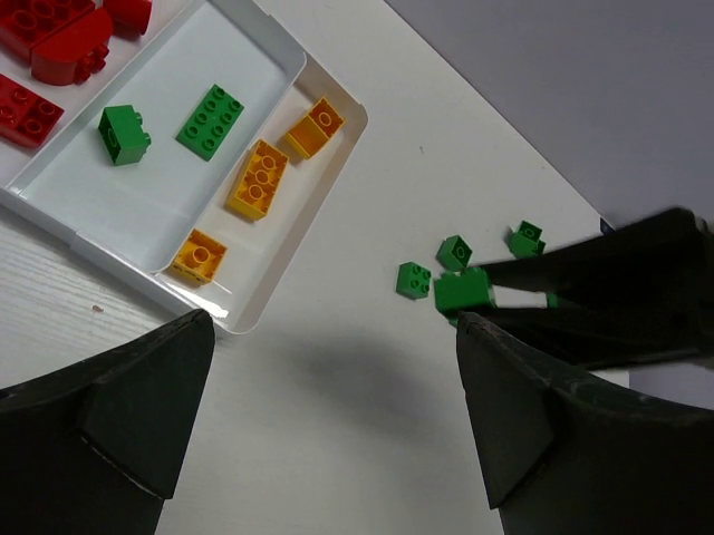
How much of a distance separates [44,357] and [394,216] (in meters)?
0.35

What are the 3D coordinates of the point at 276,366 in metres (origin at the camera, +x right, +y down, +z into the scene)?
(-0.063, 0.082, 0.382)

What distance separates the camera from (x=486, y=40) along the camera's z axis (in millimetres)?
583

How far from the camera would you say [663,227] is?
22.2cm

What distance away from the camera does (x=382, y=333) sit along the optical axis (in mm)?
461

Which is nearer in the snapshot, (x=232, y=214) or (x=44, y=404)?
(x=44, y=404)

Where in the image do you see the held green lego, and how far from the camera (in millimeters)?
(464, 291), 251 millimeters

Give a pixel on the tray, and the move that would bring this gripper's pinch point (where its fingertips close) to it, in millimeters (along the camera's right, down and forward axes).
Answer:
[156,212], offset (-145, -63, 191)

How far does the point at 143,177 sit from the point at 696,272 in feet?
1.19

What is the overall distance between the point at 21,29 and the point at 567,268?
382 mm

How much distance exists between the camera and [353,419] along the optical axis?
1.376 ft

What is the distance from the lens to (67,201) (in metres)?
0.30

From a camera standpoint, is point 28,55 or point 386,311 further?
point 386,311

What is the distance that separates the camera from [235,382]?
1.174 ft

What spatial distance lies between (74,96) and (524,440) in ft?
1.22

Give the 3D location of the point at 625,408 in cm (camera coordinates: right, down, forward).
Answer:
(4.3, 2.1, 6.7)

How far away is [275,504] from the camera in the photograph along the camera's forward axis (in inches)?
14.11

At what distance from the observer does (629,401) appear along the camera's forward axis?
0.07m

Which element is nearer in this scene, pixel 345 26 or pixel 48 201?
pixel 48 201
